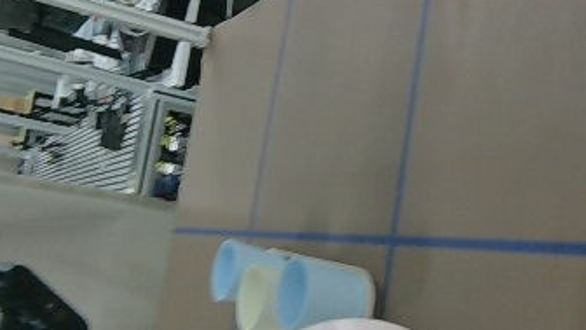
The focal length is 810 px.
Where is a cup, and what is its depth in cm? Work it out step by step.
Location: (321, 290)
Endpoints: (278, 294), (374, 294)
Size in pixels = 374 - 278 = 96 px
Physical size ~ 10.3 cm
Depth = focal length * physical size / size in pixels = 810 * 10.3 / 96 = 86.9 cm
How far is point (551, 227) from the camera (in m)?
0.64
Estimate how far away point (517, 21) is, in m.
0.74
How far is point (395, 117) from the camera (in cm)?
89.7
